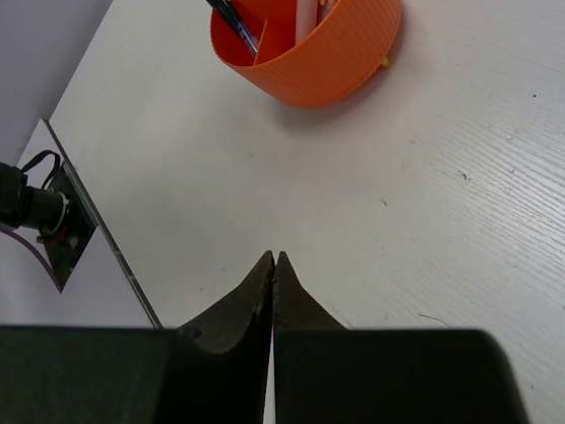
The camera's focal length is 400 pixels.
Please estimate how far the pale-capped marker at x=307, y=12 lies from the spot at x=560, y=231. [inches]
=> 8.7 in
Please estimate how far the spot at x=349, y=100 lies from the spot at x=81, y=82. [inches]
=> 23.6 in
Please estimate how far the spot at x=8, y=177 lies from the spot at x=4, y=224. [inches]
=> 2.5 in
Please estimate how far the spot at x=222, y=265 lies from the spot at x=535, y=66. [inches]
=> 12.3 in
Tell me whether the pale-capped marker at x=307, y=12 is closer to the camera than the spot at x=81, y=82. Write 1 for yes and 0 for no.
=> 1
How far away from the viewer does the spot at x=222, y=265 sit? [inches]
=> 15.9 in
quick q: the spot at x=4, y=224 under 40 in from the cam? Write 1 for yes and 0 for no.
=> 1
